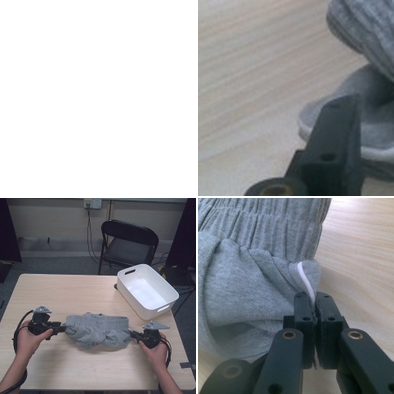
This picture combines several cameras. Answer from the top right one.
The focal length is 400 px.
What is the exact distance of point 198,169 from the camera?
0.186 metres

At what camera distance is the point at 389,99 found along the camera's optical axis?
5.71 inches

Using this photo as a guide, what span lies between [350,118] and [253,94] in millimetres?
121

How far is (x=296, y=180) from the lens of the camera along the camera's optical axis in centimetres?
7.5

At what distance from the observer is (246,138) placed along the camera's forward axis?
19.3 centimetres

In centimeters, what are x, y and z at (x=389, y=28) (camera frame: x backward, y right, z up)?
(-11.7, 2.8, 2.1)

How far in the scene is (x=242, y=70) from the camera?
21.2 centimetres

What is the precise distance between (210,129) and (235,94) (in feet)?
0.070

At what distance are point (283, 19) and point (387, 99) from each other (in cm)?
10.5

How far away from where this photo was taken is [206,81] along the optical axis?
20.7 cm

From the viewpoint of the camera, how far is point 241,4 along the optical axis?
0.233 meters

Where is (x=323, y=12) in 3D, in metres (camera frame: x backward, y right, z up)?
(-0.235, 0.017, 0.050)

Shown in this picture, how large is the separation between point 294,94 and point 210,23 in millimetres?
60

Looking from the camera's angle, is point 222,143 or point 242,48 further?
point 242,48

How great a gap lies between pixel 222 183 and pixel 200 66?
6.2 centimetres

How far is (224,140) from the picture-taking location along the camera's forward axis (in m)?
0.193

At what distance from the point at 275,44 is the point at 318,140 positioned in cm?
14.5

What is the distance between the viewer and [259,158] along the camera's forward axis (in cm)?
18.9

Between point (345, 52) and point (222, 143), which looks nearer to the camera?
point (222, 143)

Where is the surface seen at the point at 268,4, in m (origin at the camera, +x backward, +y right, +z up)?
(-0.234, -0.014, 0.053)
